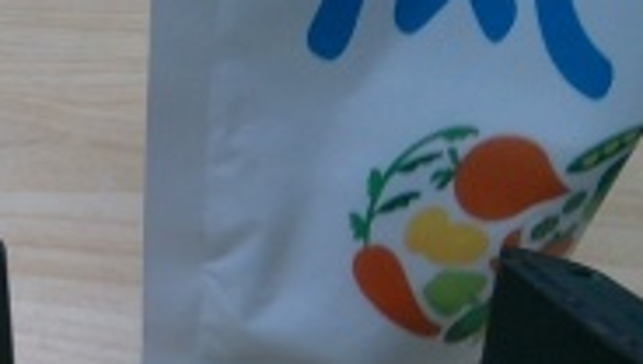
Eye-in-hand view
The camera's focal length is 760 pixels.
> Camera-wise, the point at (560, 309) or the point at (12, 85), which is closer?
The point at (560, 309).
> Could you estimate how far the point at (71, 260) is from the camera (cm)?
19.4 cm.
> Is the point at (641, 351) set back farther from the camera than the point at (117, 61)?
No.
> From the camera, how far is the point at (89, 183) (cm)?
21.7 cm.
